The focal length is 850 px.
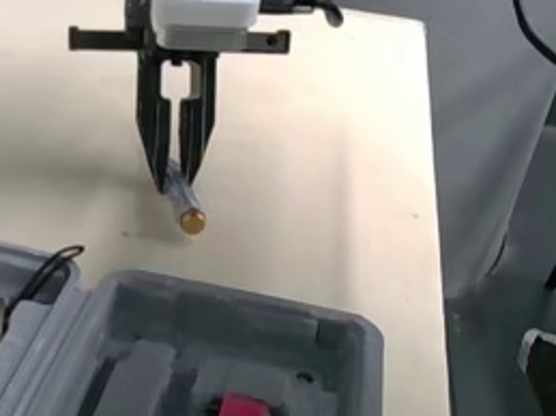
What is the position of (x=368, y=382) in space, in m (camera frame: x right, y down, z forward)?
(0.032, 0.063, 0.305)

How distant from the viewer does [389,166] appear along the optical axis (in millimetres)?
504

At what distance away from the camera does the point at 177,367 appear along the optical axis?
0.996 ft

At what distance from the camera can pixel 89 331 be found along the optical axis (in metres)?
0.302

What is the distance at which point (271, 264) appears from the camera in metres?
0.393

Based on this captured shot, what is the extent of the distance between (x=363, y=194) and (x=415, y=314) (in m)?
0.108

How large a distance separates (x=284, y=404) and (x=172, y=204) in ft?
0.493

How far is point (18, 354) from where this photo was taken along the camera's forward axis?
0.288 metres

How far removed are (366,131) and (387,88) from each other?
0.245 ft

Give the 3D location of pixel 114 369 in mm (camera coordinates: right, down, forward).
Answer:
(-57, 57, 291)

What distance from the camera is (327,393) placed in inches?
12.08

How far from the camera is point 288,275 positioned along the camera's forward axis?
0.389 metres

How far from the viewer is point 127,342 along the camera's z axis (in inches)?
12.28

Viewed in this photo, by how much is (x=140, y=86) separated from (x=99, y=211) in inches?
2.50

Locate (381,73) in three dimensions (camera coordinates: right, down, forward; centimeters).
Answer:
(7.2, -9.4, 62.7)

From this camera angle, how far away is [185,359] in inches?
12.21
